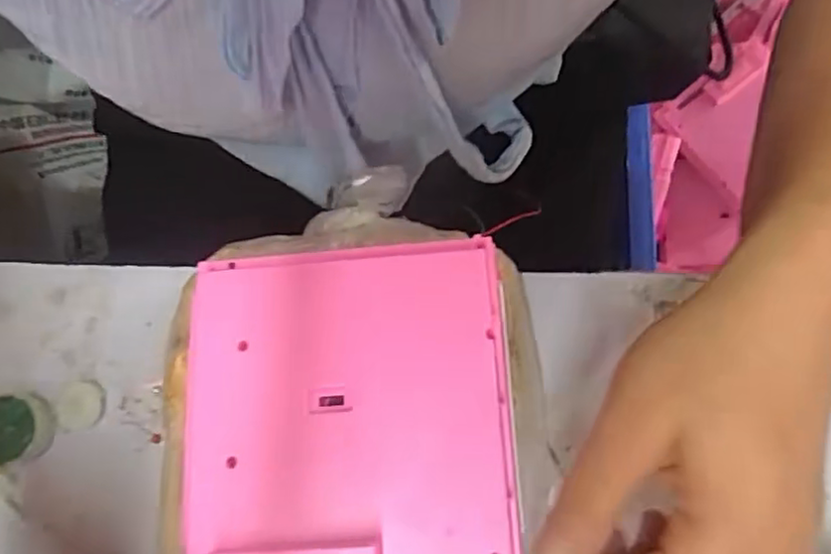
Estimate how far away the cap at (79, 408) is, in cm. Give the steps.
Edges: (54, 404), (105, 404)
True span ≈ 2.5 cm
Apparent span = 105 - 54 = 51 px
Focal length ≈ 660 px
Distance = focal length · true span / apparent span = 660 · 2.5 / 51 = 32.4 cm
